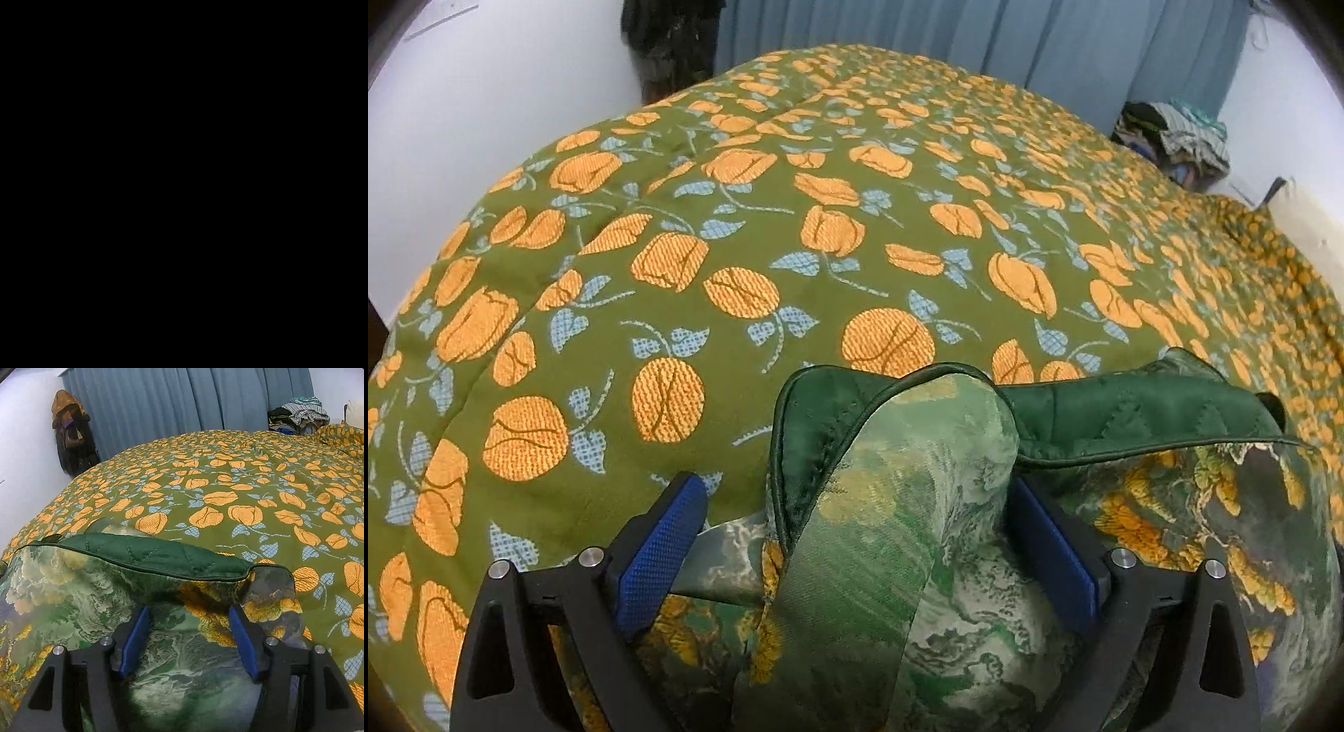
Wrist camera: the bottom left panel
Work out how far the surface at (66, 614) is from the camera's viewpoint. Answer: 10.7 cm.
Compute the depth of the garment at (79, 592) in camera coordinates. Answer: 11.9 cm.
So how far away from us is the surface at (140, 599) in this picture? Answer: 11.6 cm.
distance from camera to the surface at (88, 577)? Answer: 12.3 cm.
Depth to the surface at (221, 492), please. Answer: 26.7 cm.
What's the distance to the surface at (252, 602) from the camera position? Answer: 10.7 cm.
